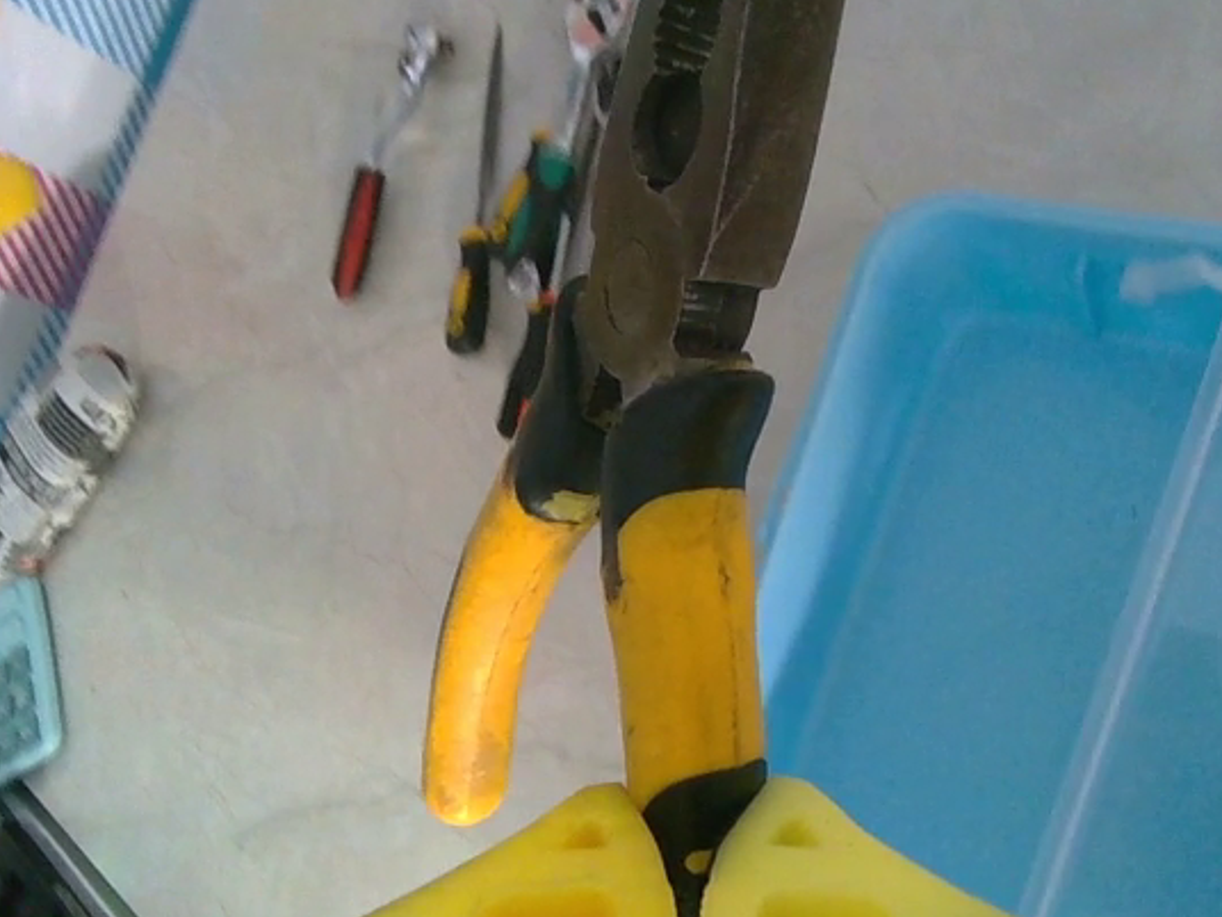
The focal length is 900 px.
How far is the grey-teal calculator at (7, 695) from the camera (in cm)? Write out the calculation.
Real span ≈ 12.2 cm
Edge pixels: (7, 582), (7, 783)
Apparent span = 783 − 582 = 201 px
Depth = focal length × real span / apparent span = 900 × 12.2 / 201 = 54.6 cm
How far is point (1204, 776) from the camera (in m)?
0.250
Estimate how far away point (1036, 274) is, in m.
0.259
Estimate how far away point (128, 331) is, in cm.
55.9
